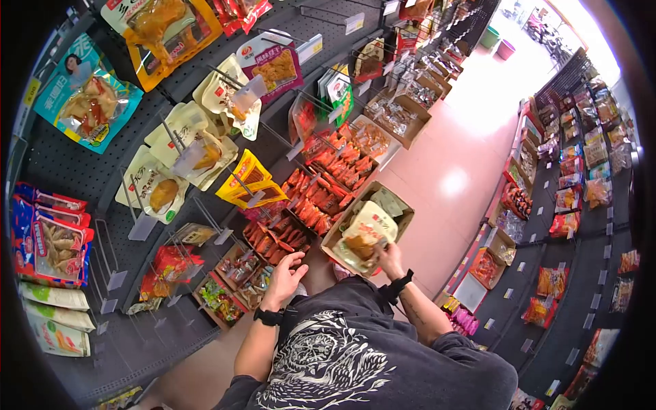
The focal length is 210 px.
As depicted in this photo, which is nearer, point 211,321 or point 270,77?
point 270,77

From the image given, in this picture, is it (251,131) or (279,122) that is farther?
(279,122)

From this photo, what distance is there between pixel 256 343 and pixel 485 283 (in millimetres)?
1638

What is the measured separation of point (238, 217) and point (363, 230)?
78.6 centimetres

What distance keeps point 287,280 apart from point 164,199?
380 millimetres

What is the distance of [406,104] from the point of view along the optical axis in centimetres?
136.9

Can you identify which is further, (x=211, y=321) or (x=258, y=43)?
(x=211, y=321)

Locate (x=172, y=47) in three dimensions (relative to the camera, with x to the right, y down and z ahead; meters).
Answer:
(-0.266, -0.266, 0.213)

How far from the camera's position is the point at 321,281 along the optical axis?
4.347 ft

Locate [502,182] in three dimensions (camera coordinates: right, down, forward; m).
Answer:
(1.478, -0.152, 1.285)

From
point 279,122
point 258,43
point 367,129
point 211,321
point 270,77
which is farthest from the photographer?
point 367,129

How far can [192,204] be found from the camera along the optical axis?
2.079ft

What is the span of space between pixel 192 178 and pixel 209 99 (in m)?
0.206

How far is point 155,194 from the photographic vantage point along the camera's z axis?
15.54 inches

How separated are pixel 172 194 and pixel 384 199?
0.793 meters

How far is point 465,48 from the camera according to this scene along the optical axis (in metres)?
1.487

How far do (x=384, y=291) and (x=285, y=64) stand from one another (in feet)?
2.252

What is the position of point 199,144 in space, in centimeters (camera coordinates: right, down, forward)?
(-28.2, -12.4, 39.6)

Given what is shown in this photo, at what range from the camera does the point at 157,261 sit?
0.515m

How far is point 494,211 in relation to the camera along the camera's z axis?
125.3cm

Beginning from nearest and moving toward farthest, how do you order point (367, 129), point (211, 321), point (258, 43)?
point (258, 43), point (211, 321), point (367, 129)

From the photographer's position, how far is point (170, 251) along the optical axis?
0.600 m

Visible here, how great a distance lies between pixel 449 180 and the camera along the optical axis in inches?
64.96
